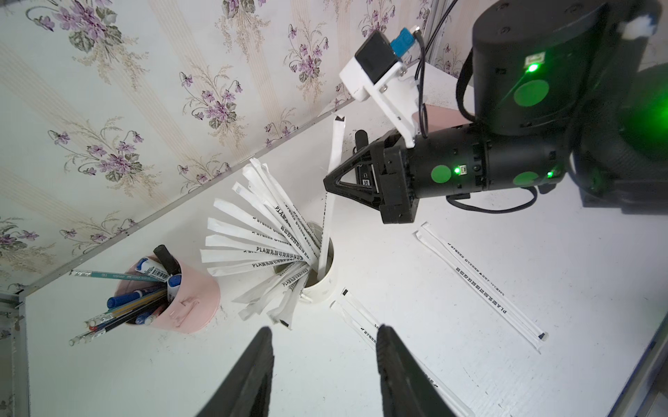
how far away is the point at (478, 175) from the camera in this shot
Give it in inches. 7.3in.
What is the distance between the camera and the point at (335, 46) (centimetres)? 58.0cm.
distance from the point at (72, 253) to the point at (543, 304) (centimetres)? 89.6cm.
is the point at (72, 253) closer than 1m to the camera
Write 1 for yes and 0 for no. 1
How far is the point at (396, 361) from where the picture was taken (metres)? 0.075m.
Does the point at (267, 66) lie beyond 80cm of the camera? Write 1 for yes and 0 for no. 0
